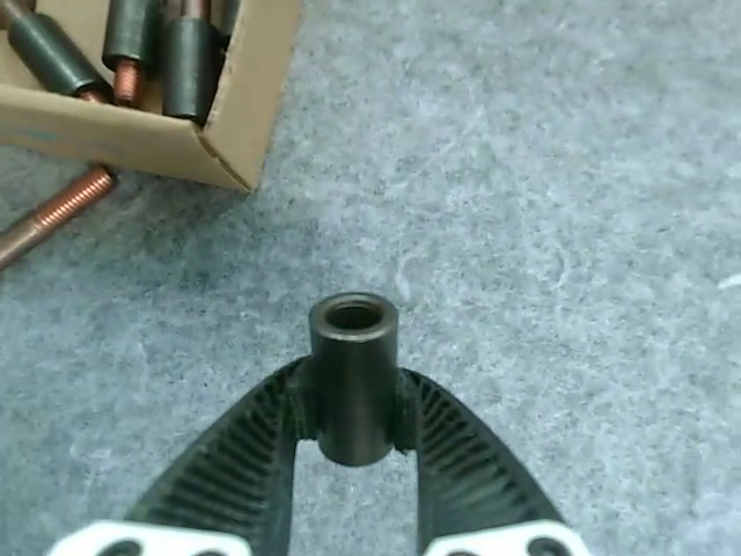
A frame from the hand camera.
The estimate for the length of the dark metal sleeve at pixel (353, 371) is 3.9 centimeters.
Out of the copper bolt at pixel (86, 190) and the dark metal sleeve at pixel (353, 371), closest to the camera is the dark metal sleeve.
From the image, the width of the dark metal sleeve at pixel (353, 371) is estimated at 1.9 centimeters.
